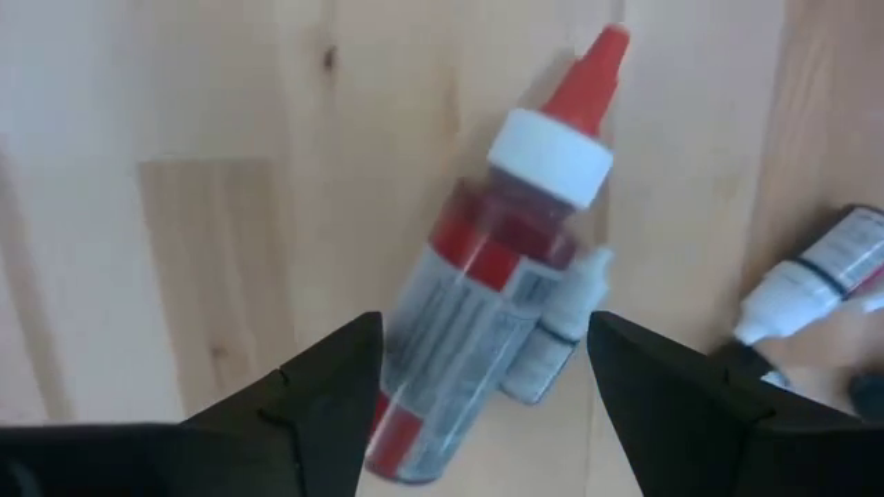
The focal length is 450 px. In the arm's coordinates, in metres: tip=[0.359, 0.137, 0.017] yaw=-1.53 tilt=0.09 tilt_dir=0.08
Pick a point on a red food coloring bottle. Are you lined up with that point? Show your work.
Red food coloring bottle: pixel (477, 296)
Going straight down, the gripper lands at: (487, 327)
Error right in the image ≈ -0.004 m
Error up in the image ≈ 0.009 m
Image right, in the arm's axes = (cos(yaw), sin(yaw)) = (cos(-1.53), sin(-1.53)) = (0.041, -0.999)
Image up, in the arm's axes = (-sin(yaw), cos(yaw)) = (0.999, 0.041)
Move = error right * image right + error up * image up = -0.004 * (0.041, -0.999) + 0.009 * (0.999, 0.041) = (0.009, 0.004) m
Target = tip + move = (0.359, 0.137) + (0.009, 0.004) = (0.368, 0.141) m
Distance to move = sqrt(0.009^2 + 0.004^2) = 0.010 m
Lined up (within 0.02 m)? 0.010 < 0.02, so yes
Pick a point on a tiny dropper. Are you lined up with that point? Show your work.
Tiny dropper: pixel (560, 332)
Going straight down, the gripper lands at: (487, 327)
Error right in the image ≈ 0.021 m
Error up in the image ≈ -0.007 m
Image right, in the arm's axes = (cos(yaw), sin(yaw)) = (cos(-1.53), sin(-1.53)) = (0.041, -0.999)
Image up, in the arm's axes = (-sin(yaw), cos(yaw)) = (0.999, 0.041)
Move = error right * image right + error up * image up = 0.021 * (0.041, -0.999) + (-0.007) * (0.999, 0.041) = (-0.006, -0.021) m
Target = tip + move = (0.359, 0.137) + (-0.006, -0.021) = (0.353, 0.116) m
Distance to move = sqrt((-0.006)^2 + (-0.021)^2) = 0.022 m
Lined up (within 0.02 m)? 0.022 >= 0.02, so no
